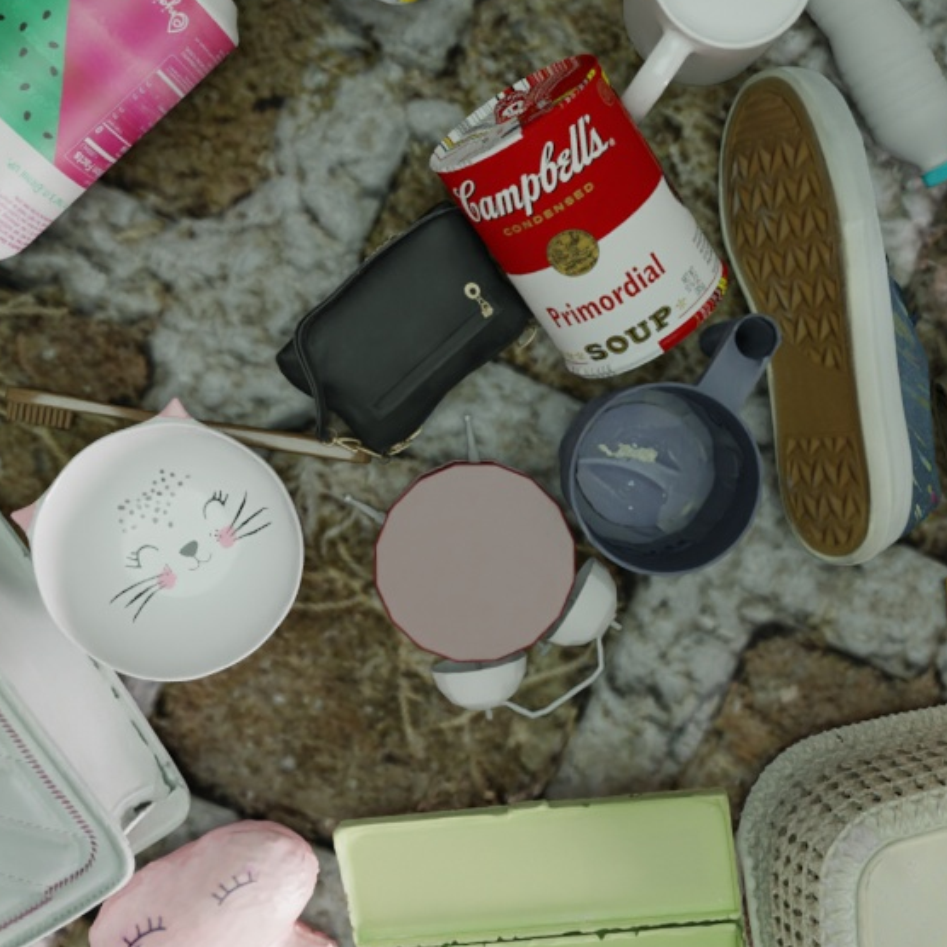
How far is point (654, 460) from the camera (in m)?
0.672
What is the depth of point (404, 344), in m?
0.694
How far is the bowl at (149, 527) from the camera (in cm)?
70.8
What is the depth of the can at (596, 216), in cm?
69.7
